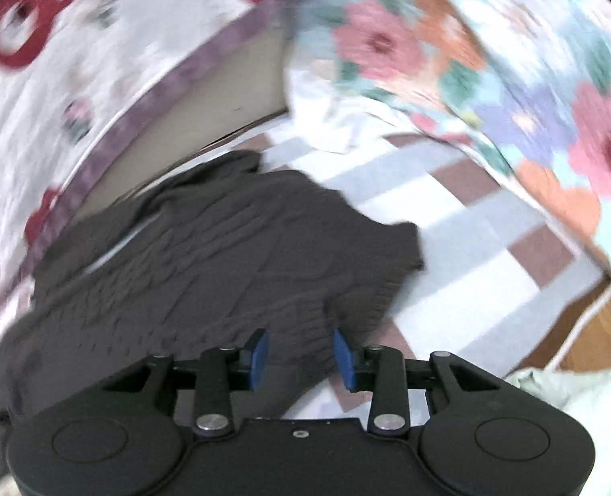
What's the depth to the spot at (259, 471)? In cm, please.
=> around 4.3cm
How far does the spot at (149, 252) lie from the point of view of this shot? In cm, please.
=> around 34.3cm
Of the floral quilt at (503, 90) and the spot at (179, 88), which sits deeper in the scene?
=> the spot at (179, 88)
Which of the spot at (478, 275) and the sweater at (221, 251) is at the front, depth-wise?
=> the spot at (478, 275)
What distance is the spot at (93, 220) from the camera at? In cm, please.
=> around 45.3cm
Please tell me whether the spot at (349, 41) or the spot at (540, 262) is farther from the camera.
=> the spot at (349, 41)
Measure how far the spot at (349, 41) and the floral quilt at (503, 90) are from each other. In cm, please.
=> around 26.4cm
